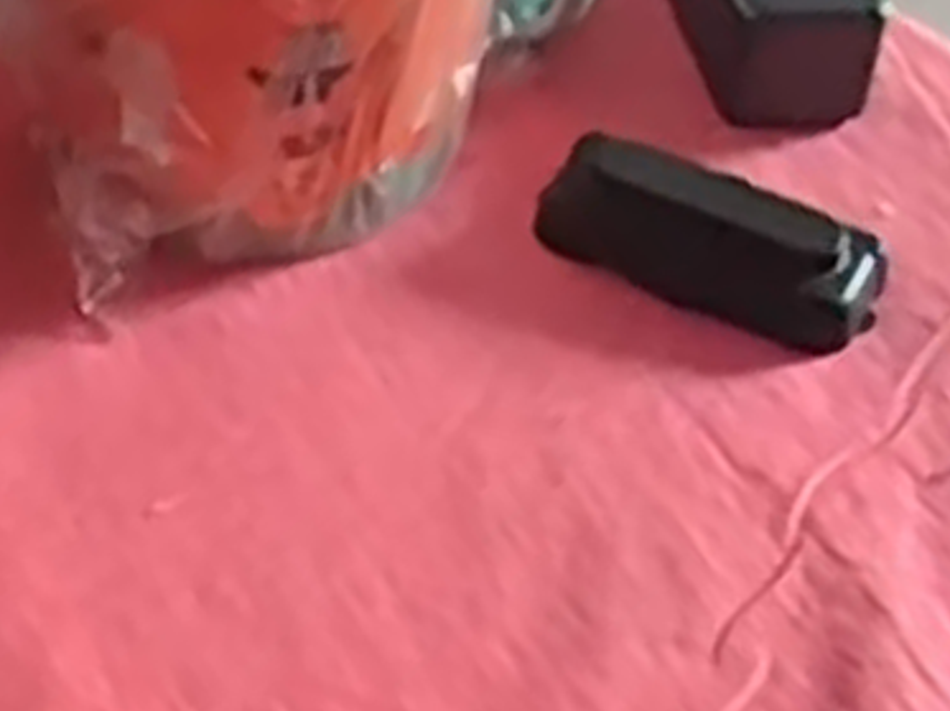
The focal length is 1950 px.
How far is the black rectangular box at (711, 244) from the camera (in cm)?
63.2
